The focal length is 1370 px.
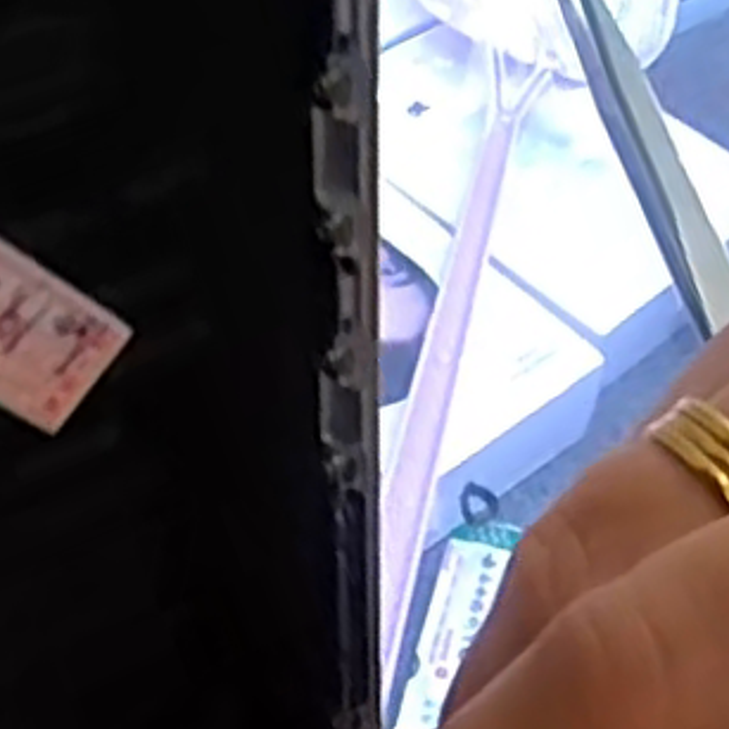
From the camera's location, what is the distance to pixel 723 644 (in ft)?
0.279

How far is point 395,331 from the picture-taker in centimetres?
50.4

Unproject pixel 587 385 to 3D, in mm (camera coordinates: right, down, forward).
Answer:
(83, 8, 510)

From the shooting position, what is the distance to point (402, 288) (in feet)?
1.673

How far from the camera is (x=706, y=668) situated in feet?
0.278

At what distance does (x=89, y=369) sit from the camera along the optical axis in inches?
3.31

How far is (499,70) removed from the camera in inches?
23.63

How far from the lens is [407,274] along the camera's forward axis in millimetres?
517

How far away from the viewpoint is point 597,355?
505 millimetres

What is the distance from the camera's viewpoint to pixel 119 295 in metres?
0.083
